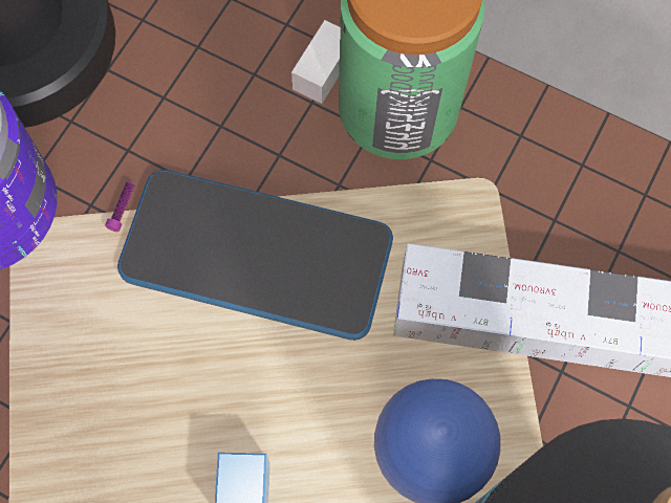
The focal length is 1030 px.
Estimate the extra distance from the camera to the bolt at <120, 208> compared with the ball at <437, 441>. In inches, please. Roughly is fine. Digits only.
4

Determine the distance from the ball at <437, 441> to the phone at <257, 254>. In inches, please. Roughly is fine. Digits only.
6

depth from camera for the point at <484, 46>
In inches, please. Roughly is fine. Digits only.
53

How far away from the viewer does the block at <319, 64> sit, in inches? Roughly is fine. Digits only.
25

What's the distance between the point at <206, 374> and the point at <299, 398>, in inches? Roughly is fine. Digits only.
2

